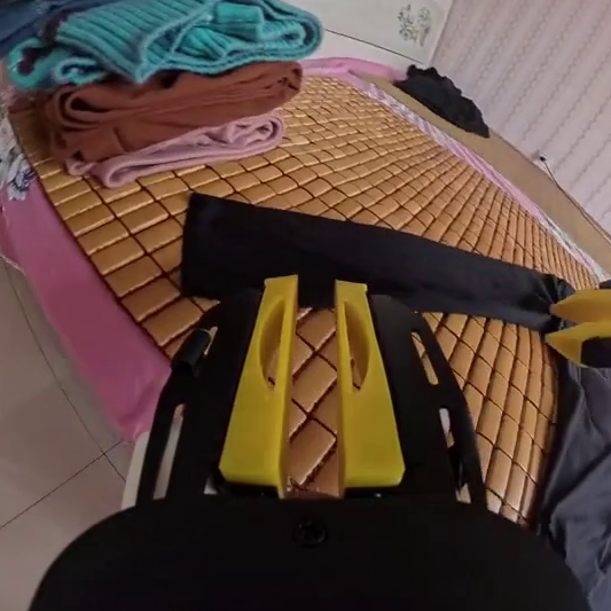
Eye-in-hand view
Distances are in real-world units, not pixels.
[INFO] distance from the point at 339,226 to the point at 386,432: 34.2 cm
[INFO] the point at 212,549 distance from lens: 4.6 cm
[INFO] distance camera to the point at 339,226: 38.6 cm
[INFO] farther-by the point at 306,362 vs the point at 305,553: 22.5 cm
[INFO] Distance (the point at 306,362, the point at 390,482): 21.0 cm
[INFO] the point at 339,545 distance from viewpoint: 4.7 cm
[INFO] camera depth of the point at 386,432: 7.0 cm
[INFO] the point at 390,482 depth from viewpoint: 6.2 cm
